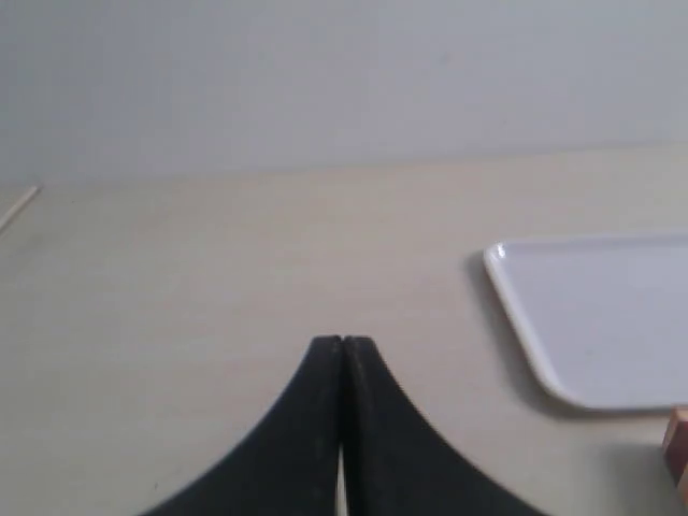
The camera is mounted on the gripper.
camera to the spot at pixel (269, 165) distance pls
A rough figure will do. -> Approximately 68 cm.
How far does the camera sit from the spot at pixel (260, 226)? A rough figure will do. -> Roughly 57 cm from the viewpoint.
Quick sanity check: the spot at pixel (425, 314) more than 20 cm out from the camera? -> yes
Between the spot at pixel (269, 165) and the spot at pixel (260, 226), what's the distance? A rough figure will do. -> I get 14 cm.
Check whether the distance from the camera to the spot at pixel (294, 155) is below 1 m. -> yes
